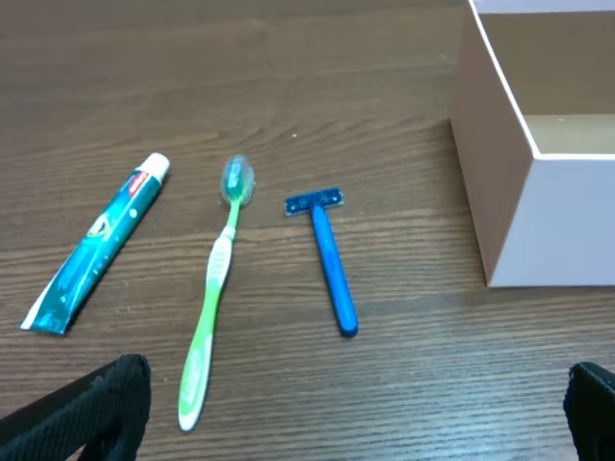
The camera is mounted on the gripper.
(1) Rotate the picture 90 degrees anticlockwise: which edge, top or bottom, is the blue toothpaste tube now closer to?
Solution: bottom
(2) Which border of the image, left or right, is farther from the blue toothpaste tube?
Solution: right
